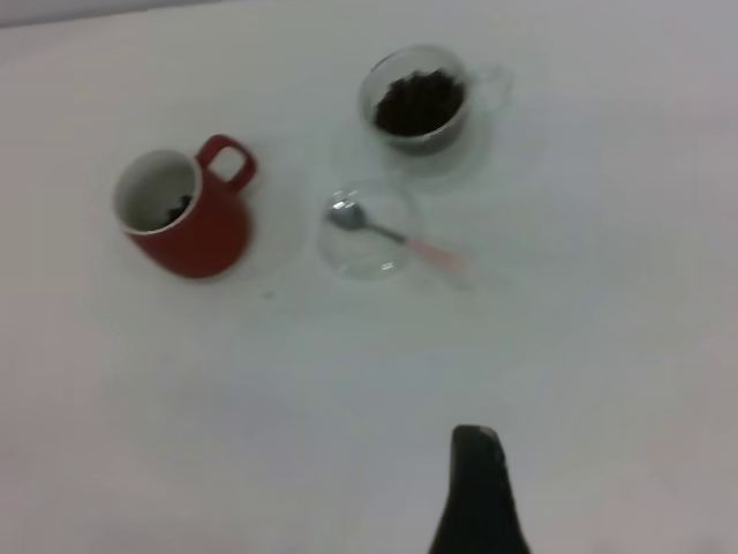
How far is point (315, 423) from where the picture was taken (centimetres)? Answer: approximately 53.0 cm
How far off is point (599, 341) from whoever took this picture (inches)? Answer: approximately 19.5 in
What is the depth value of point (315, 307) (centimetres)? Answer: approximately 56.6 cm
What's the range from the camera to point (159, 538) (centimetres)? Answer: approximately 53.2 cm
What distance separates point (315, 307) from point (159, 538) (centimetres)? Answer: approximately 20.9 cm
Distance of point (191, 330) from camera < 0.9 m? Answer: yep
